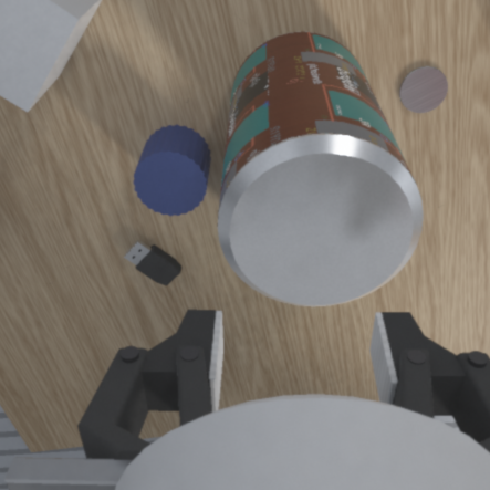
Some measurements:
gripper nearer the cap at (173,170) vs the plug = the cap
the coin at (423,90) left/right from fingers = right: 0.07 m
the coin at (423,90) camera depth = 0.28 m
